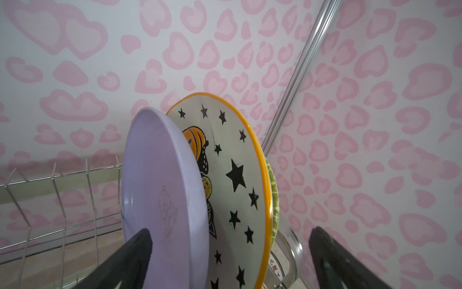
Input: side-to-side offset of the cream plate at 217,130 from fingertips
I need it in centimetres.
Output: Best guess: 1.0 centimetres left.
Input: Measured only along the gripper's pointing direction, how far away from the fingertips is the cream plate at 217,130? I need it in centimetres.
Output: I'd say 8.8 centimetres.
